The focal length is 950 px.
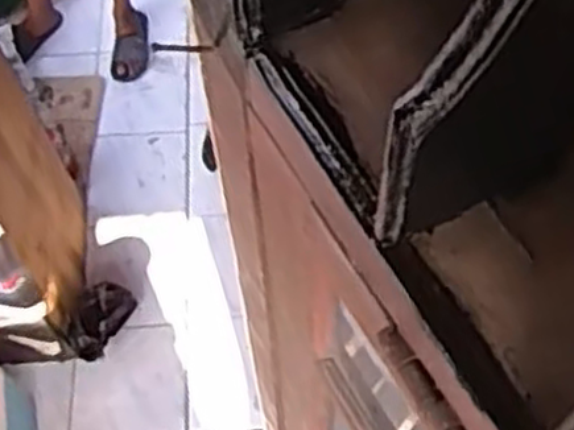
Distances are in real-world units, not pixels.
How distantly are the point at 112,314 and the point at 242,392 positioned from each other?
39.9cm

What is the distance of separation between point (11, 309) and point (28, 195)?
262mm

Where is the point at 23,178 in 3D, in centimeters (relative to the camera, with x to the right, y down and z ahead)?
(-56.0, -7.7, 202.6)

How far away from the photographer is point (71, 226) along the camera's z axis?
2.383m

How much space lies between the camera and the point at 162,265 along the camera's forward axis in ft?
8.980

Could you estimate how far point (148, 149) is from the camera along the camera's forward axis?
292.9 cm

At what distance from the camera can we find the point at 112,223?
2.810 m

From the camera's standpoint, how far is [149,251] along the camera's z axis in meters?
2.758

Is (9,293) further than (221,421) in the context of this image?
No

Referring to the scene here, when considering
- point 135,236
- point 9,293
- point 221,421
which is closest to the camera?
point 9,293

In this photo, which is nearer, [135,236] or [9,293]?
[9,293]

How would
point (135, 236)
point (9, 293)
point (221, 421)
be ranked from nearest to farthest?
1. point (9, 293)
2. point (221, 421)
3. point (135, 236)

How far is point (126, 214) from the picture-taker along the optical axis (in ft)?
9.219

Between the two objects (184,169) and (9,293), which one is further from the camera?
(184,169)

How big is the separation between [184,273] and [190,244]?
89 millimetres

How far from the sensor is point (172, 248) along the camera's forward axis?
2764 mm

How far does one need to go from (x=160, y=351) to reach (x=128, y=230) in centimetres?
38.0

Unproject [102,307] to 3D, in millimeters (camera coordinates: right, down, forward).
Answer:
(-476, 239, 2462)

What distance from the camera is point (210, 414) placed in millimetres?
2505

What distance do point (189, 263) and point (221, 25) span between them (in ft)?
7.577

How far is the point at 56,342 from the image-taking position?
2272 millimetres

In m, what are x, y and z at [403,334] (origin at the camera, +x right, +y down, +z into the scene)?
(0.046, 0.048, 0.380)

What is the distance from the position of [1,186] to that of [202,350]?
0.861 meters
